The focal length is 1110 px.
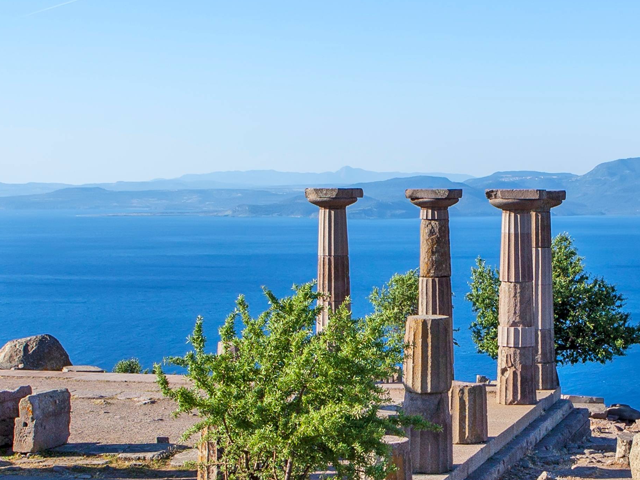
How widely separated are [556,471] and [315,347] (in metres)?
9.71

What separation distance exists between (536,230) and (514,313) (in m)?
2.30

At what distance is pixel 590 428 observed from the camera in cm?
2599

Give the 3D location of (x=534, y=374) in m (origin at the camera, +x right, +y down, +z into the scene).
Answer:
(4.63, 2.90, 23.79)

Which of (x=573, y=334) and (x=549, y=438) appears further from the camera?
(x=573, y=334)

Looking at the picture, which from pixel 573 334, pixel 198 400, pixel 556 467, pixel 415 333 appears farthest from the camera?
pixel 573 334

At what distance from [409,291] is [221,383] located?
2839cm

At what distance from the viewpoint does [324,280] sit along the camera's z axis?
22.2 metres

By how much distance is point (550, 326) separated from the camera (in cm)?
2474

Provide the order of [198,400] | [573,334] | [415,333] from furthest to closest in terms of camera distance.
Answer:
[573,334] → [415,333] → [198,400]

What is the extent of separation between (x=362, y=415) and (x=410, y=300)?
27.4 meters

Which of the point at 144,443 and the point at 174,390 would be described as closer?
the point at 174,390

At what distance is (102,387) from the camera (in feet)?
88.4

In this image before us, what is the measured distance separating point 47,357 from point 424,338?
1698 cm

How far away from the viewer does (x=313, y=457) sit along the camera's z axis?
41.0ft

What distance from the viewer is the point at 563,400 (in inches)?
1027

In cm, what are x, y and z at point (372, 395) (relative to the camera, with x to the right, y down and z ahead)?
(60, 177, 1262)

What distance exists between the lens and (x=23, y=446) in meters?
19.2

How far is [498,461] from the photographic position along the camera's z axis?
64.6 feet

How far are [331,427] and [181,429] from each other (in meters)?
10.4

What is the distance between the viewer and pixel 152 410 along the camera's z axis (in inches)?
945

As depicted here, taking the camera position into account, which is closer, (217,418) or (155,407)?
(217,418)

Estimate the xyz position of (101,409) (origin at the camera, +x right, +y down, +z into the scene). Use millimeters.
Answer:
(-4743, 3685, 24205)
